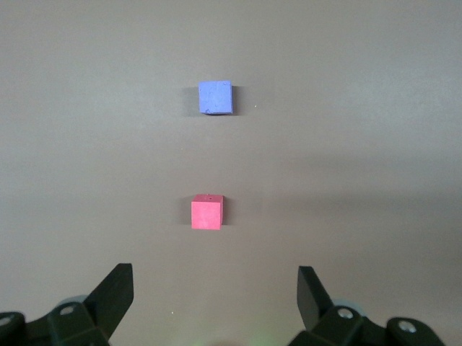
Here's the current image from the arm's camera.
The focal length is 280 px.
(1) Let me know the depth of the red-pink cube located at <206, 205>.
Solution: The red-pink cube located at <206, 205> sits about 57 centimetres away.
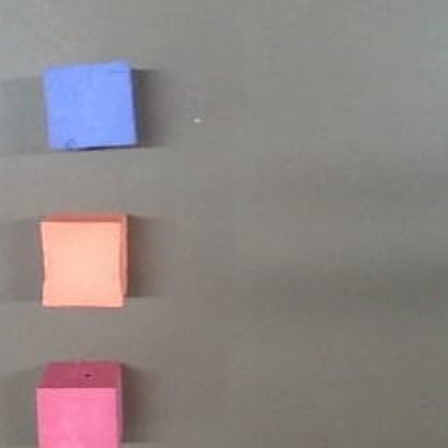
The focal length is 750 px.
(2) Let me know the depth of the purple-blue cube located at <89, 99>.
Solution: The purple-blue cube located at <89, 99> sits about 53 centimetres away.
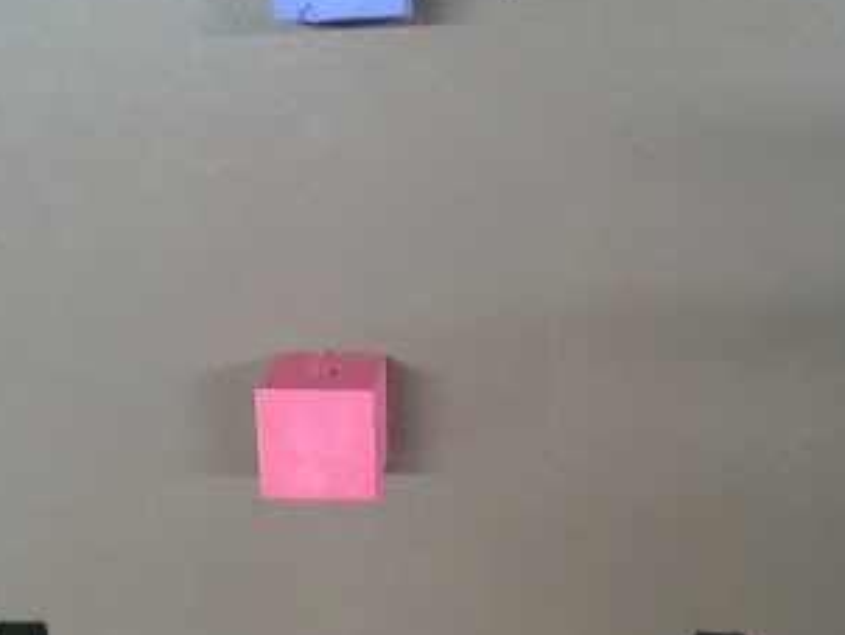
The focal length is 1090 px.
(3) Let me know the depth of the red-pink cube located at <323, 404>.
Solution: The red-pink cube located at <323, 404> sits about 54 centimetres away.
